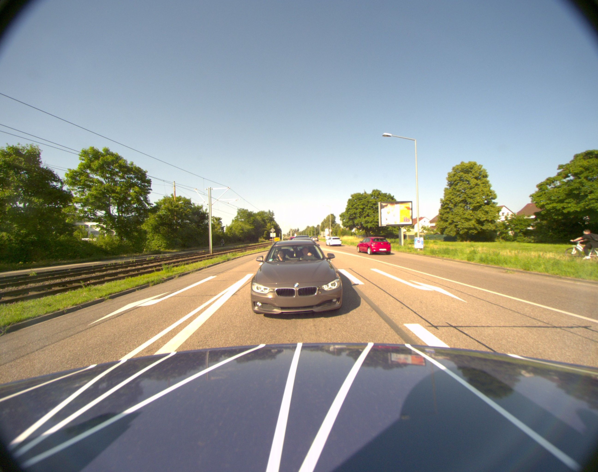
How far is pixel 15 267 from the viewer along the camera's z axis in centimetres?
1451

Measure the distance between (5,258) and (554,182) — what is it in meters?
55.1

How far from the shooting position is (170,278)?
8.98 m

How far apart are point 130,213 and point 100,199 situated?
17.1 feet

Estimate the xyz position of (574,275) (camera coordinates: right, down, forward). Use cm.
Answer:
(931, 127, 714)

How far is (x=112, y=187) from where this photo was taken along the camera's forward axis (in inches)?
856

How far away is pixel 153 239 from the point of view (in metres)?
33.1

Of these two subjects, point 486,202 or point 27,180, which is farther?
point 486,202

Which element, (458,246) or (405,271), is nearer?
(405,271)

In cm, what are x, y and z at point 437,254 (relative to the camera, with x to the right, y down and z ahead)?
(949, 112, 1454)

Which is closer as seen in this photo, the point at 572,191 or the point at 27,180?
the point at 27,180

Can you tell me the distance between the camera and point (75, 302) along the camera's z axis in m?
5.92

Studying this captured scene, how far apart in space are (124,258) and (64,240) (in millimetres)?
4716

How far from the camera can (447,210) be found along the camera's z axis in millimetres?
39161

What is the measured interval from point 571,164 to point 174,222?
5243 cm

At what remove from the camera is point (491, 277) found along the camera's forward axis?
8140 mm

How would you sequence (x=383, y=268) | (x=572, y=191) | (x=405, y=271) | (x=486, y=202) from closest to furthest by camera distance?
(x=405, y=271), (x=383, y=268), (x=572, y=191), (x=486, y=202)

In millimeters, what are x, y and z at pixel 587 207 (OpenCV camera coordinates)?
(28596, -3039, 20866)

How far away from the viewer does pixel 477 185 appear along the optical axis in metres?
36.7

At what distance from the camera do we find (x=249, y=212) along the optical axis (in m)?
72.3

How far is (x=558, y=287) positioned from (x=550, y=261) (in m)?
5.44

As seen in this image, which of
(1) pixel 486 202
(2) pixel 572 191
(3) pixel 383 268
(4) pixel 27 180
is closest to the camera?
(3) pixel 383 268

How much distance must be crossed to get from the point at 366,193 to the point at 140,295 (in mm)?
67747
